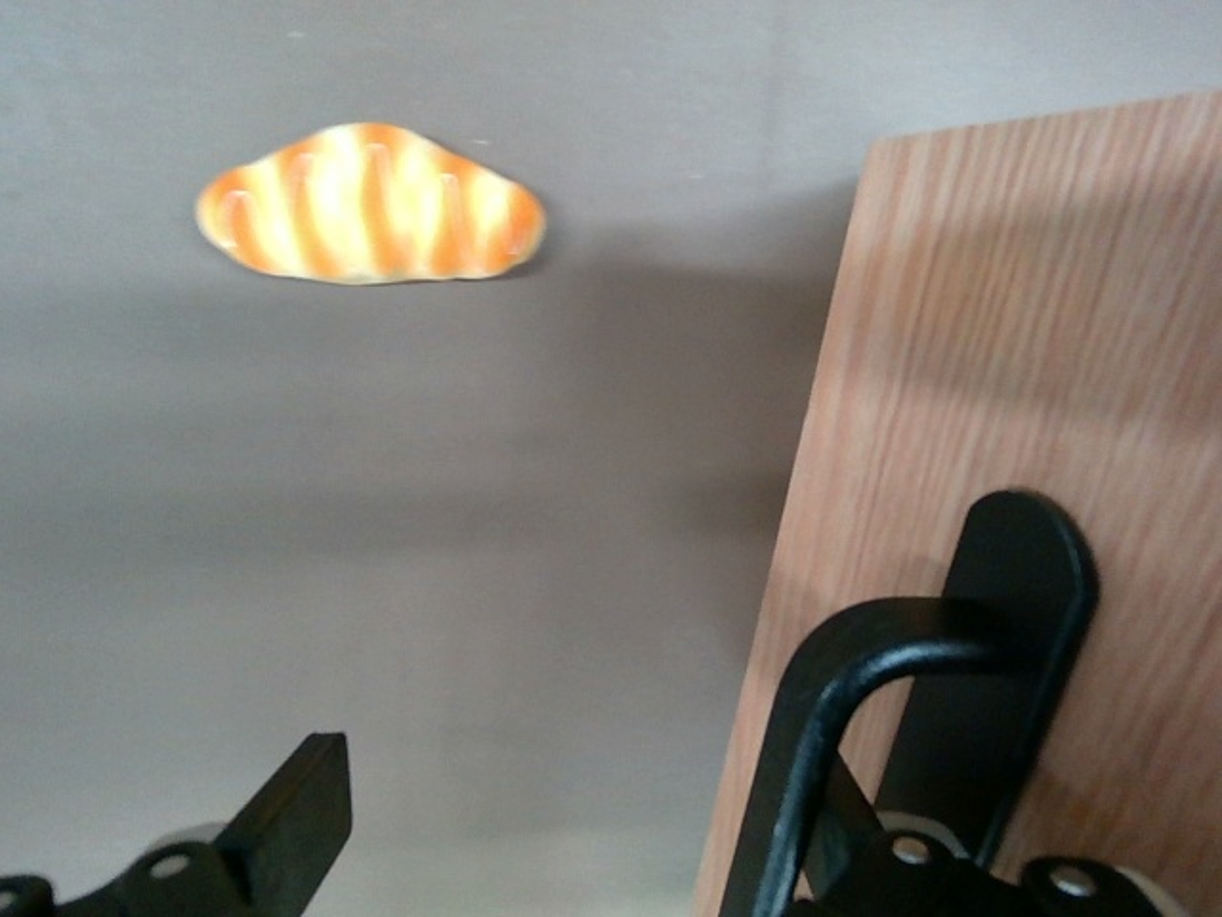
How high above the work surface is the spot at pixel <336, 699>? 0.000 metres
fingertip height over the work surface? 0.219 metres
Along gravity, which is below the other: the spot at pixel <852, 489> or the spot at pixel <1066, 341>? the spot at pixel <852, 489>
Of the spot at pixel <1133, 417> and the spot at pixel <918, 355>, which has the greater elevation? the spot at pixel <1133, 417>
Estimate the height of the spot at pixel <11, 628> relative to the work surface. 0.000 metres
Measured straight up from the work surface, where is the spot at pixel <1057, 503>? 0.247 metres
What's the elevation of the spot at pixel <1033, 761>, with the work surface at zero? 0.264 metres
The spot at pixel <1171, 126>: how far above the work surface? 0.237 metres
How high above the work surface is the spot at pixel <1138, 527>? 0.262 metres
